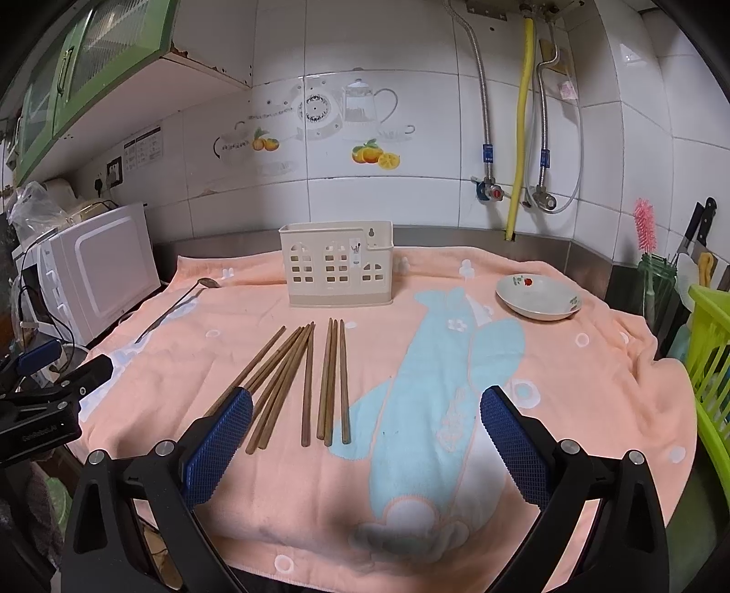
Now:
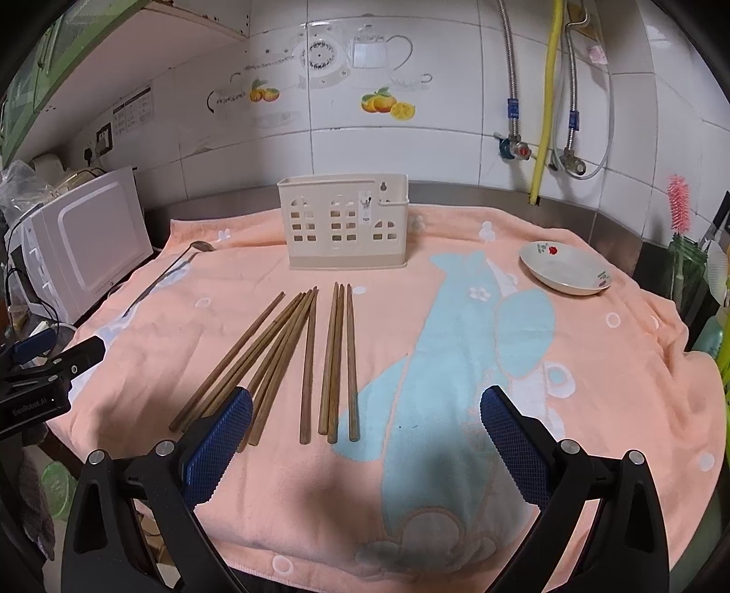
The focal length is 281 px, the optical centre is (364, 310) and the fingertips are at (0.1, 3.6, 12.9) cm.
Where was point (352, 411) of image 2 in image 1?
[344, 420]
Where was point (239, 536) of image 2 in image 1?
[248, 524]
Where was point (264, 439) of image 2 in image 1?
[271, 444]
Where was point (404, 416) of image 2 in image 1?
[388, 424]
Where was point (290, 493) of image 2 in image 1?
[293, 487]
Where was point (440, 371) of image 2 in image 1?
[419, 389]
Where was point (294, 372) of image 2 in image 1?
[296, 390]
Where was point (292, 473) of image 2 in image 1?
[295, 470]
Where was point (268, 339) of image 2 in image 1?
[272, 365]
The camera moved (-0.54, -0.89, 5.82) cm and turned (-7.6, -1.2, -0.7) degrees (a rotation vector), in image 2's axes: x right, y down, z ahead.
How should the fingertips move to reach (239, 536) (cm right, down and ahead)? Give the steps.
Match in image 1: (248, 524)
Lens distortion: too large to triangulate
Depth ≈ 13.5 cm
Right of the camera ≈ -8.8 cm
Down from the camera ≈ 15.9 cm
From the fingertips = (right, down, depth) - fingertips = (-8.8, 15.9, 13.5) - (0.1, 3.6, 12.9) = (-8.9, 12.3, 0.6) cm
Between the fingers? no
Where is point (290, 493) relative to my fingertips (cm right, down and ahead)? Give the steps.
Match in image 1: (293, 487)
Lens distortion: significant, but it mostly cancels in the depth
With the camera's turn undone = (293, 487) rotated by (7.6, 1.2, 0.7) degrees = (302, 437)
Disparity in y = 437 - 493 = -56 px
Pixels from centre = 437 - 310 = 127 px
Depth = (focal length · move down - pixels from centre · move ahead) / disparity = (281 · (-0.89) - 127 · 5.82) / (-56) = (-250.09 - 739.14) / (-56) = -989.23 / (-56) = 17.7 cm
Right of the camera ≈ -5.7 cm
Down from the camera ≈ 14.1 cm
From the fingertips = (right, down, depth) - fingertips = (-5.7, 14.1, 17.7) - (0.1, 3.6, 12.9) = (-5.8, 10.5, 4.8) cm
Between the fingers? no
